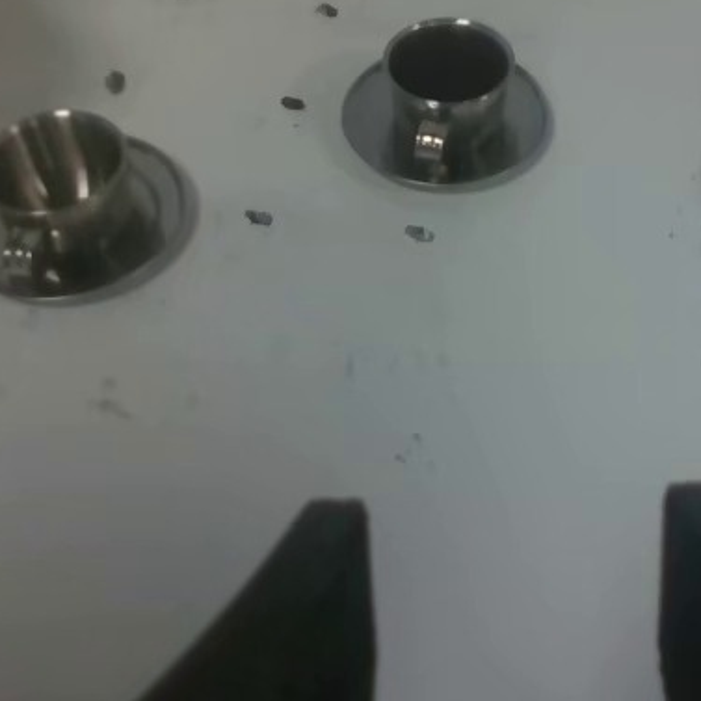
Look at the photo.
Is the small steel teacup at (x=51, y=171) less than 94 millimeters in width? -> yes
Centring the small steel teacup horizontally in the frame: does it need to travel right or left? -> right
